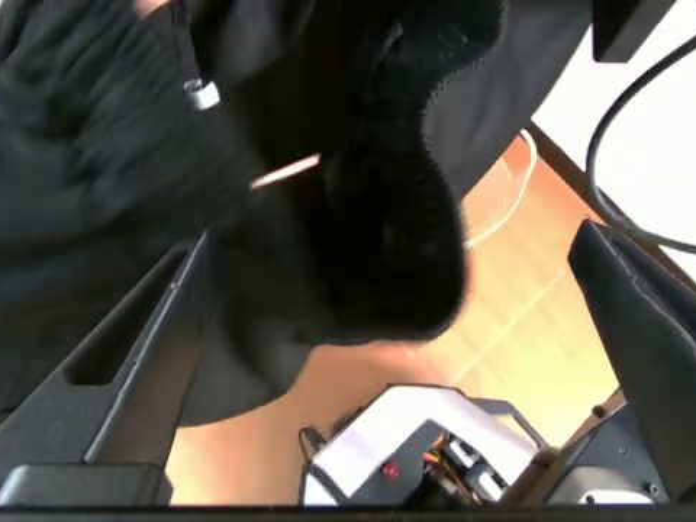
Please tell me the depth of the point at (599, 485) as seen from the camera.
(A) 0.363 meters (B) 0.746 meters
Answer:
A
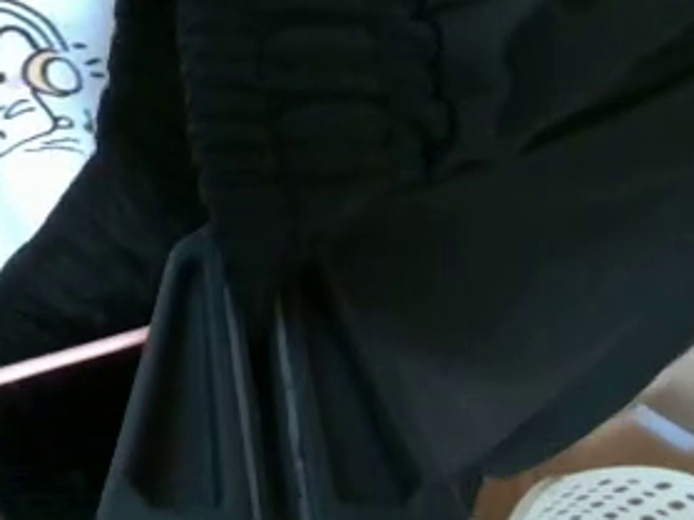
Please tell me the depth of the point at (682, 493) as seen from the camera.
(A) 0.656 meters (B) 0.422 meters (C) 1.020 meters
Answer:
C
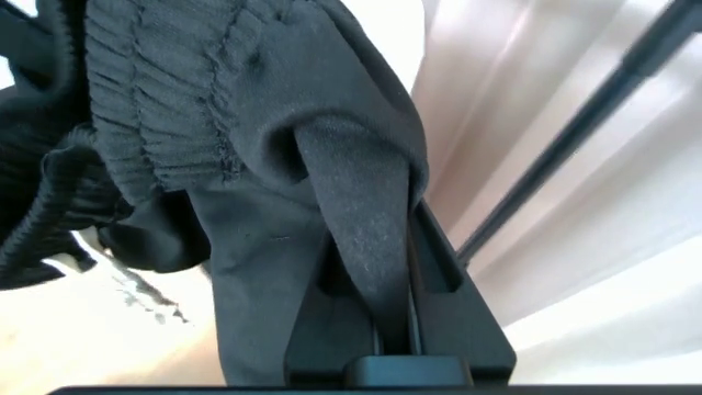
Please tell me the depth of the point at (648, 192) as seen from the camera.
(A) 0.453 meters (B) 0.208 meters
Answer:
A
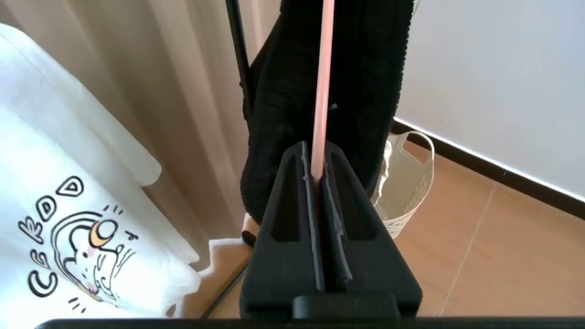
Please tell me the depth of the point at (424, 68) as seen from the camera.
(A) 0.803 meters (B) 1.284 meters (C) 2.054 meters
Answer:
B
